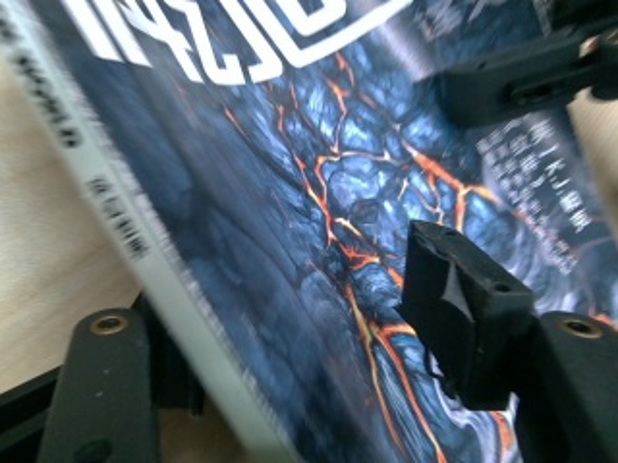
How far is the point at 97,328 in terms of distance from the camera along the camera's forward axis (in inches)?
2.56

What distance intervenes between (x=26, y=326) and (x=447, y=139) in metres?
0.15

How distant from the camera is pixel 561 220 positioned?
176 millimetres

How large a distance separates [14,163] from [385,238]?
0.10 meters

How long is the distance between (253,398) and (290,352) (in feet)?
0.06

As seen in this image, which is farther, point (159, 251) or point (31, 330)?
point (31, 330)

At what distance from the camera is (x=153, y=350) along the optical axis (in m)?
0.07

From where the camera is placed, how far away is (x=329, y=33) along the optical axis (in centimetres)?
14.6

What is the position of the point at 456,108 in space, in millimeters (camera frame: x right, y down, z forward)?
(53, -45, 156)

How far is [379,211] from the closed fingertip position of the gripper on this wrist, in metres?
0.03

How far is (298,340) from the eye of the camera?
10.3cm

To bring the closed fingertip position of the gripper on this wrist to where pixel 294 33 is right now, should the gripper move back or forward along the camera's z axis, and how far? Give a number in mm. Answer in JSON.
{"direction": "forward", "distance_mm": 25}

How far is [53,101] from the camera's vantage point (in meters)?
0.07

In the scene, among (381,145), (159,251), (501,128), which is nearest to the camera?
(159,251)

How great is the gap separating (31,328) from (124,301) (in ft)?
0.07

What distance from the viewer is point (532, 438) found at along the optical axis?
7.1cm

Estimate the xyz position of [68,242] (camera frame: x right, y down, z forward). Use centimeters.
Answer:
(-5.7, 0.3, 9.6)

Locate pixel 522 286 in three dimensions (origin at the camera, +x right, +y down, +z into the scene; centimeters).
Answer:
(3.6, 0.9, 7.4)

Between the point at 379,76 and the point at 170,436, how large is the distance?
131 millimetres

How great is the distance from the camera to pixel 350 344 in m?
0.12

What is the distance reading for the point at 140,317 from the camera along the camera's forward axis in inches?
2.71

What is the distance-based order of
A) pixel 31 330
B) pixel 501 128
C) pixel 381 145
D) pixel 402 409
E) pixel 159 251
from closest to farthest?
pixel 159 251 < pixel 31 330 < pixel 402 409 < pixel 381 145 < pixel 501 128

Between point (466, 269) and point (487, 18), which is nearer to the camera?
point (466, 269)

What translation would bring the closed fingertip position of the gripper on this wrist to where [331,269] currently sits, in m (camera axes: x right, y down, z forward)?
(0.005, 0.003, 0.006)

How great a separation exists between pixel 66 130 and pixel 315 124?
0.252 ft

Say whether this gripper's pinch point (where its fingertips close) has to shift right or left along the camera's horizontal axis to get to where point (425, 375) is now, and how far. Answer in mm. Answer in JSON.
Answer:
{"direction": "right", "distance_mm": 32}

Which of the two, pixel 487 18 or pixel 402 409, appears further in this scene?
pixel 487 18
